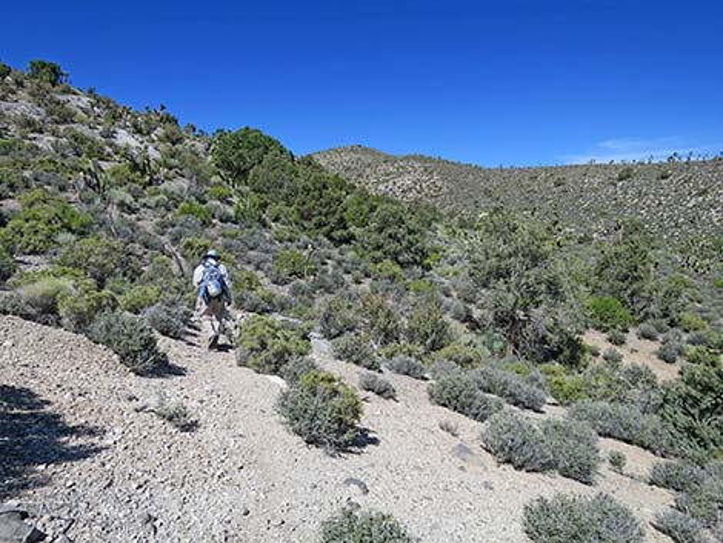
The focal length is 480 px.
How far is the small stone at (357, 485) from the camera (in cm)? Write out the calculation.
Endpoints: (345, 478), (369, 491)
Real span ≈ 30.8 cm
Span in the image = √((369 − 345)² + (491 − 478)²) = 27 px
Distance = focal length × real span / span in the image = 480 × 30.8 / 27 = 547.6 cm
